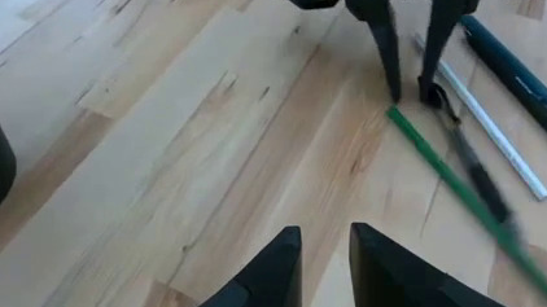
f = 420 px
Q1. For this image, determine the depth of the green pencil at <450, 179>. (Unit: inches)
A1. 10.8 in

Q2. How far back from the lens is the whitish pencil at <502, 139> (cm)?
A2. 28.8 cm

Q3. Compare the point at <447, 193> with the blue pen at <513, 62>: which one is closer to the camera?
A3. the point at <447, 193>

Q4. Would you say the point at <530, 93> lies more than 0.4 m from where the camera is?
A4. nope

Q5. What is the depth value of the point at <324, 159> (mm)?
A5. 285 mm

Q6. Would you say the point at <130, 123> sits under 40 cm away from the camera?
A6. yep

